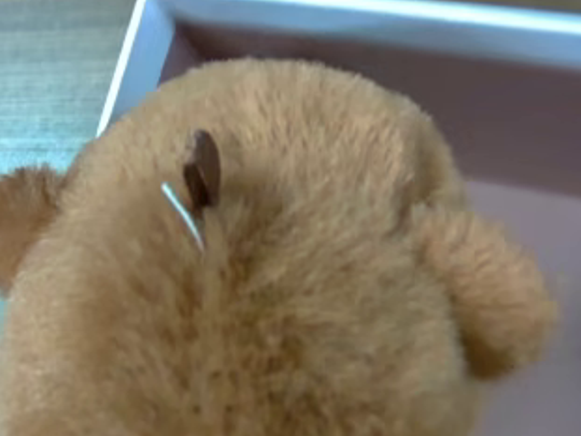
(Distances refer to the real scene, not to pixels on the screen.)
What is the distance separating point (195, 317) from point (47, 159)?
0.165 meters

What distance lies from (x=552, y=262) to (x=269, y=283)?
5.04 inches

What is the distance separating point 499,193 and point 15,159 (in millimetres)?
166

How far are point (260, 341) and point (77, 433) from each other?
2.3 centimetres

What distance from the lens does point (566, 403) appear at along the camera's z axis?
0.170 m

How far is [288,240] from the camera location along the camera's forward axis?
77mm

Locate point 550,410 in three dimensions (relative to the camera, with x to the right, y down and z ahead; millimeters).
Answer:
(69, 52, 170)

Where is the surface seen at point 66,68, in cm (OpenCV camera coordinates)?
(-8.4, -5.6, 22.1)

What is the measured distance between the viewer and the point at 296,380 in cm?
6.9

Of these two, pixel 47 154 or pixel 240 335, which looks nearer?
pixel 240 335

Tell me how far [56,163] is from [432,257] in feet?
0.558

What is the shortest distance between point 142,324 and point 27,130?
17.3 cm

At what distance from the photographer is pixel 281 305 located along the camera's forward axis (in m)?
0.073

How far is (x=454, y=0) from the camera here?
200 mm

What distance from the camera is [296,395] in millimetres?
69

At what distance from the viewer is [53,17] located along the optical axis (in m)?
0.226

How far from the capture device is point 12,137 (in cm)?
21.9

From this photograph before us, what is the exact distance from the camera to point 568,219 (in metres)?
0.179

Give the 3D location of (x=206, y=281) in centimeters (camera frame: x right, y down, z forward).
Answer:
(-1.0, 0.8, 7.4)
